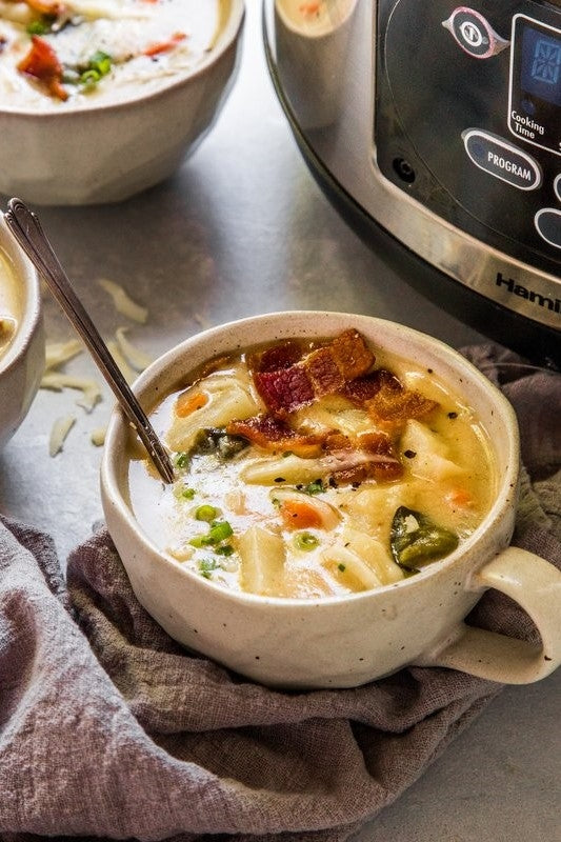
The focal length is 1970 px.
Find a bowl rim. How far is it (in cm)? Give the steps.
Location: (349, 319)
Edges: (103, 461), (517, 448)
Apparent size = √((517 - 103)² + (461 - 448)²) = 414 px
Physical size ≈ 11.6 cm
Depth = focal length · physical size / apparent size = 1970 · 11.6 / 414 = 55.2 cm
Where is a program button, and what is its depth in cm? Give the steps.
Location: (502, 159)
Edges: (462, 134), (540, 183)
Apparent size = √((540 - 462)² + (183 - 134)²) = 92 px
Physical size ≈ 2.7 cm
Depth = focal length · physical size / apparent size = 1970 · 2.7 / 92 = 57.8 cm
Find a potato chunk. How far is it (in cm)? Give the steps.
Location: (261, 561)
Edges: (258, 526), (265, 595)
Apparent size = √((265 - 258)² + (595 - 526)²) = 69 px
Physical size ≈ 1.9 cm
Depth = focal length · physical size / apparent size = 1970 · 1.9 / 69 = 54.2 cm
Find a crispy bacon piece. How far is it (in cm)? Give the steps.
Location: (314, 374)
Edges: (262, 398), (367, 348)
Apparent size = √((367 - 262)² + (398 - 348)²) = 116 px
Physical size ≈ 3.5 cm
Depth = focal length · physical size / apparent size = 1970 · 3.5 / 116 = 59.4 cm
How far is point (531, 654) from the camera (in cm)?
55.1
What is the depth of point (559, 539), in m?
0.592
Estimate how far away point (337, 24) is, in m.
0.612
